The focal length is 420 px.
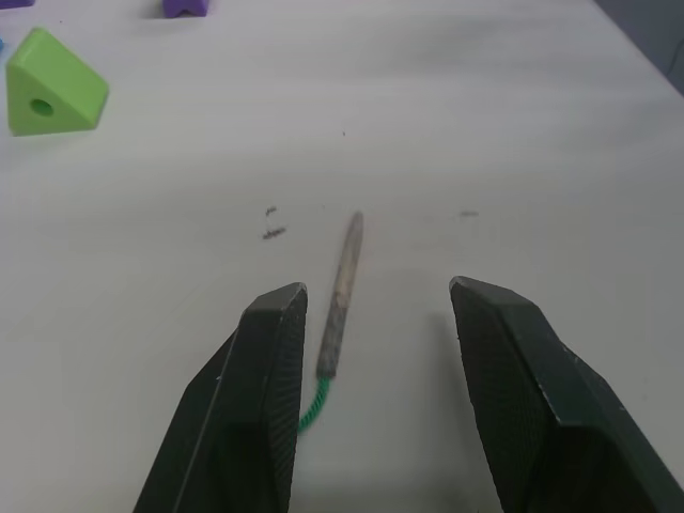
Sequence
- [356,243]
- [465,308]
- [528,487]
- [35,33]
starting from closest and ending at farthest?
[528,487], [465,308], [356,243], [35,33]

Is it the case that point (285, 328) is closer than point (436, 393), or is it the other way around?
point (285, 328)

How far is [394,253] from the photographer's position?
0.127 metres

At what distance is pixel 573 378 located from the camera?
0.061 m

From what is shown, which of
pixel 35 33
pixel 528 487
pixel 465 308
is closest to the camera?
pixel 528 487

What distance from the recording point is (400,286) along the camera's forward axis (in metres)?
0.119

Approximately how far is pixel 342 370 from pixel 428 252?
45 mm

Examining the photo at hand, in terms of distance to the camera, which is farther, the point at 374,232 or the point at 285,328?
the point at 374,232

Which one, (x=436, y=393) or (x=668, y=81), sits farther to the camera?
(x=668, y=81)

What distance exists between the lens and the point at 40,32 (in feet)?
0.536

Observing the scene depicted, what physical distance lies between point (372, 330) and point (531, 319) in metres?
0.048

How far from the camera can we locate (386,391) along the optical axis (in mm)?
101

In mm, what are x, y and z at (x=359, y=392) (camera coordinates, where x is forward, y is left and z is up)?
(101, -5, -33)

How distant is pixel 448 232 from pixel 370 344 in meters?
0.046

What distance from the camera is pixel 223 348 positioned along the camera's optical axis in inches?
2.82

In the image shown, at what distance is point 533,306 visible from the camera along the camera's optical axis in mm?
74

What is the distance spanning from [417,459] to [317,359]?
1.28 inches

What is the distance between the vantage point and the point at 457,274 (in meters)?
0.122

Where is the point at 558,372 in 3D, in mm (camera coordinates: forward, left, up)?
(62, -32, -17)

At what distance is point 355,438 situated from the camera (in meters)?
0.095

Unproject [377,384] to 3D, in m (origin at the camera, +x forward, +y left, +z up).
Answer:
(0.102, -0.009, -0.031)

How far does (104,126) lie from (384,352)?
149 millimetres

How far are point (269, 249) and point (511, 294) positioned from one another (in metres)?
0.074
